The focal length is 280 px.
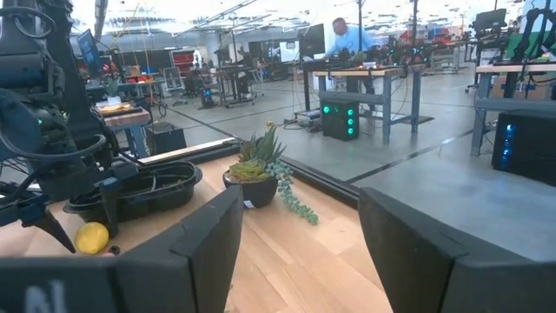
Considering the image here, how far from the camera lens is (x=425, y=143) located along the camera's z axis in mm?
2968

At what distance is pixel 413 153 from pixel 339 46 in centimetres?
140.7

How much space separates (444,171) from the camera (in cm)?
231.7

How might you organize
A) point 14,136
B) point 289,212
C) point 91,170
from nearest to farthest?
1. point 14,136
2. point 91,170
3. point 289,212

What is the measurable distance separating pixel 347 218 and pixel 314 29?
3140 mm

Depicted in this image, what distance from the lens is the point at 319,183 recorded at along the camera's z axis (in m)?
0.548

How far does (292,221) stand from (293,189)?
0.117 meters

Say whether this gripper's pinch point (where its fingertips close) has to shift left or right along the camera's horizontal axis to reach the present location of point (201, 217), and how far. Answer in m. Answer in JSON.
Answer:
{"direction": "left", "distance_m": 0.031}

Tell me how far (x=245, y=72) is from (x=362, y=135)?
228.3 cm

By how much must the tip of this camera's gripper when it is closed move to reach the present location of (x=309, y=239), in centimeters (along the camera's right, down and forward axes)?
(3.6, 10.2, 29.7)

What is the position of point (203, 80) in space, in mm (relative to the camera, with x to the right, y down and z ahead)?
(-1183, -1207, 4539)

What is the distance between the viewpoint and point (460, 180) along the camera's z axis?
2.164 m

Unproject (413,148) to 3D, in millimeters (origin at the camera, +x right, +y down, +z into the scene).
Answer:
(1399, -75, 2884)

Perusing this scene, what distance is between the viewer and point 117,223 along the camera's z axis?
499mm

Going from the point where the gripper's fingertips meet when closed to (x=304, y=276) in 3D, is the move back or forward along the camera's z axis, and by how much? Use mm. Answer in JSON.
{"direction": "forward", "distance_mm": 228}

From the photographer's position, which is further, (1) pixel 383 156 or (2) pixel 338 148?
(2) pixel 338 148

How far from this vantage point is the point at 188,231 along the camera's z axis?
0.068 meters

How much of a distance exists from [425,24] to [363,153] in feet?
8.982

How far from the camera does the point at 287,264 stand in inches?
14.16

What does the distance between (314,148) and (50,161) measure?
9.521ft

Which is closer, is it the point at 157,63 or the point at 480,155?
the point at 480,155

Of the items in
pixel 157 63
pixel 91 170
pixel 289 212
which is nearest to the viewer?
pixel 91 170

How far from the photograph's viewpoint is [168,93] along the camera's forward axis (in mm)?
4377

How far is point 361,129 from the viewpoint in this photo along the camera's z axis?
358.3cm

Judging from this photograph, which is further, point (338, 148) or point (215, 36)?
point (215, 36)

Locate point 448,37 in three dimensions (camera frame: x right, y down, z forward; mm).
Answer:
(2643, -1813, 4316)

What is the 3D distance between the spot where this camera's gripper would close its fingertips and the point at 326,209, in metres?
0.384
